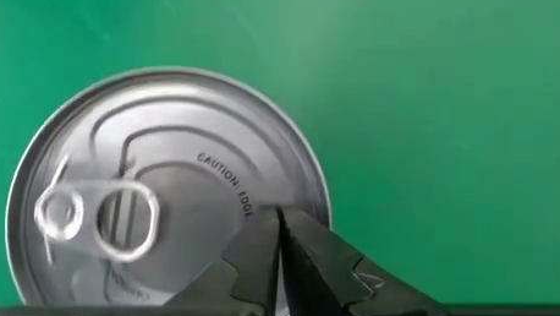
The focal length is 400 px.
[INFO] the spot at pixel <7, 126> z-depth: 12 centimetres
[INFO] the silver-lidded can @ <169, 201> depth from viewpoint: 11 centimetres
[INFO] depth to the spot at pixel <114, 170>: 11 centimetres
[INFO] est. distance the silver-lidded can @ <169, 201> to the spot at pixel <7, 126>: 6 centimetres
[INFO] the spot at pixel <105, 69> vs the spot at pixel <309, 277> depth delta: 5 centimetres
[INFO] depth reading for the spot at pixel <424, 48>: 14 centimetres
